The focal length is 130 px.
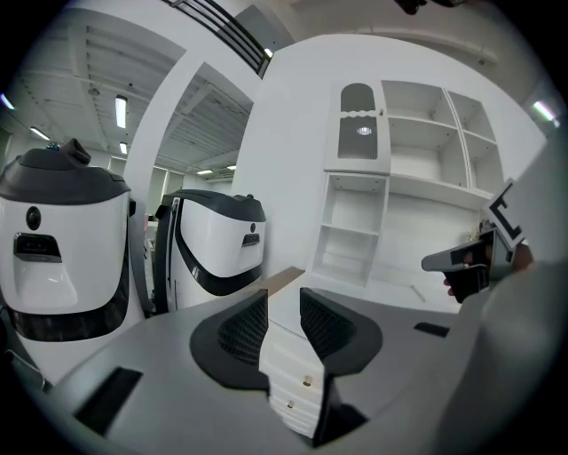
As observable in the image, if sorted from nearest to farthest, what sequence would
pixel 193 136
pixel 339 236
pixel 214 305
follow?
pixel 214 305, pixel 339 236, pixel 193 136

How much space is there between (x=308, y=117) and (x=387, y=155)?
2.620 feet

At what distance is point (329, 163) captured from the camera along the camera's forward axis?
1.906ft

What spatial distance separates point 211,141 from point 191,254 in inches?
134.57

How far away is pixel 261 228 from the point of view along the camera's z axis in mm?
828

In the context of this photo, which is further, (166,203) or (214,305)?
(166,203)

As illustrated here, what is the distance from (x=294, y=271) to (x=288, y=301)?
1.414ft

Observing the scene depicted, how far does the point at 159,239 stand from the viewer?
63.8 centimetres

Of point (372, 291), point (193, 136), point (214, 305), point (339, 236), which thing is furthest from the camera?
point (193, 136)

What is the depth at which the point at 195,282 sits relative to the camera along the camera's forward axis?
52.5 centimetres

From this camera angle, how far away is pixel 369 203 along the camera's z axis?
705 mm

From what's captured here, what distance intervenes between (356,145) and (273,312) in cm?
72.6

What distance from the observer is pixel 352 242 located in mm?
742

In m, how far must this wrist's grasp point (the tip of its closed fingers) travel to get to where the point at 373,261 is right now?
0.54

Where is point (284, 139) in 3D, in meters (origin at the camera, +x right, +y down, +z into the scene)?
(0.010, -0.737, 1.034)

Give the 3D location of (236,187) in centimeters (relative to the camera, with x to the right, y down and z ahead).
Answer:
(-48.0, -39.1, 130.8)

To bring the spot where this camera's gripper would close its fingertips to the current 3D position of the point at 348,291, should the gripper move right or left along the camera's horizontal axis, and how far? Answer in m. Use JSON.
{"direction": "right", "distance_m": 0.251}

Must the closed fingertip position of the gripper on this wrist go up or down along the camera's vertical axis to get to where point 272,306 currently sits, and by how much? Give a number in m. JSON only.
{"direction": "down", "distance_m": 0.168}

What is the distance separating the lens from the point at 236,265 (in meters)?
0.64

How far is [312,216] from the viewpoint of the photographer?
887 millimetres

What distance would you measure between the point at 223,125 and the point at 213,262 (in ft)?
9.03

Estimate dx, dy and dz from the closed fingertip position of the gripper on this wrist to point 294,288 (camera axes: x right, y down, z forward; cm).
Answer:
(3.2, 17.3, 35.1)

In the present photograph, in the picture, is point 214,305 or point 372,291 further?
point 372,291

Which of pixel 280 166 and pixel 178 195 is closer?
pixel 178 195

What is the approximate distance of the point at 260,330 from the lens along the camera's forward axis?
94 millimetres

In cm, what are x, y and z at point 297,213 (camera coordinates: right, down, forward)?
(10.3, -8.8, 94.5)

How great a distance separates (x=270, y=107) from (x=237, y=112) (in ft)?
3.27
